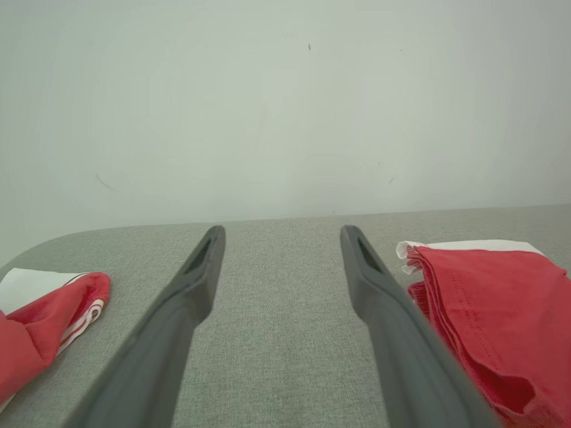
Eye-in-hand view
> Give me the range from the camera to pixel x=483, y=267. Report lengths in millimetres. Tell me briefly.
Approximately 217 millimetres.
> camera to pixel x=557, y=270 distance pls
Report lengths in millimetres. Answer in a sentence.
It's about 230 millimetres away.
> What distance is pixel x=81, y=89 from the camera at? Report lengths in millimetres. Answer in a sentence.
It's roughly 454 millimetres from the lens.
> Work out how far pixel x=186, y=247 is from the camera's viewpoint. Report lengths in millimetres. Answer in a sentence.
The camera is 348 millimetres from pixel x=186, y=247.
